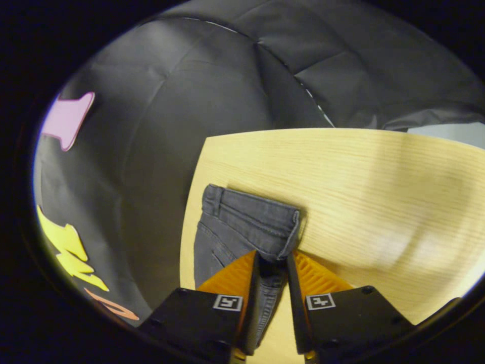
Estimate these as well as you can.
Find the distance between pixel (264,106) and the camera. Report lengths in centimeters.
It's about 44.6 cm away.

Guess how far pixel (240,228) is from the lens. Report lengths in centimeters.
Looks like 17.1 cm.

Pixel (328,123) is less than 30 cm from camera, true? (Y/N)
N

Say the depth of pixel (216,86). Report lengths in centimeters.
It's roughly 37.7 cm from the lens.

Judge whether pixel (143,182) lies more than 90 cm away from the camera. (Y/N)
N

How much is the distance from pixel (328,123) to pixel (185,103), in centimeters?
roughly 69.6 cm

